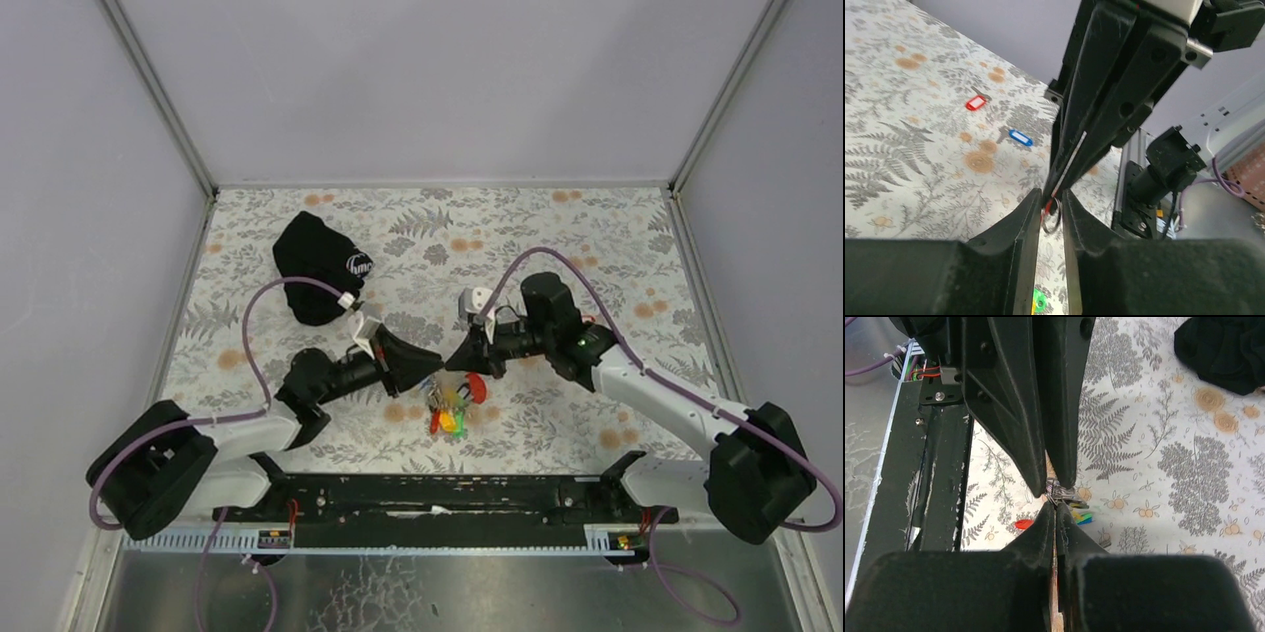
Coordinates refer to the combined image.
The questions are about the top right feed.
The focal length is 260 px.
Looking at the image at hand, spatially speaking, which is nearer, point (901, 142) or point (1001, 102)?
point (901, 142)

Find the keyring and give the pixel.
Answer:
(1050,222)

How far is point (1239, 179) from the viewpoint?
0.72 m

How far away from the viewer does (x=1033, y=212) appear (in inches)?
4.14

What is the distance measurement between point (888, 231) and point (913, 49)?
419mm

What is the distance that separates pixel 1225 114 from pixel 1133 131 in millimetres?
273

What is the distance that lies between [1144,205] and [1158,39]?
40.0 centimetres

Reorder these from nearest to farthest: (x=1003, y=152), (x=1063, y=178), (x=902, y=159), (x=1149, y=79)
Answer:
(x=1149, y=79) → (x=1063, y=178) → (x=902, y=159) → (x=1003, y=152)

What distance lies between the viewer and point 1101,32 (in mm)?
128

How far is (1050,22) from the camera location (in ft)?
2.15

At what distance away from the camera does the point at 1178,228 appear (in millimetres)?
495

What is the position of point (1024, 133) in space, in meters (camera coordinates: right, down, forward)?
(-0.061, -0.053, 0.494)

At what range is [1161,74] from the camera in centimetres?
12.8

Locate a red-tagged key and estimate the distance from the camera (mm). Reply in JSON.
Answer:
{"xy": [977, 102], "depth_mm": 486}

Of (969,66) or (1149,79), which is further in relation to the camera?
(969,66)

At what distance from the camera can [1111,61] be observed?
132mm

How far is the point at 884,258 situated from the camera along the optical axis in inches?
1.29

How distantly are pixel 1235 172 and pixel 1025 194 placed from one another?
667 millimetres

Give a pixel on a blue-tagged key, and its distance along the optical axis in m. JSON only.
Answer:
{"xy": [1019, 138], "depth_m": 0.471}

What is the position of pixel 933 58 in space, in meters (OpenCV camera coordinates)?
(-0.260, -0.215, 0.532)
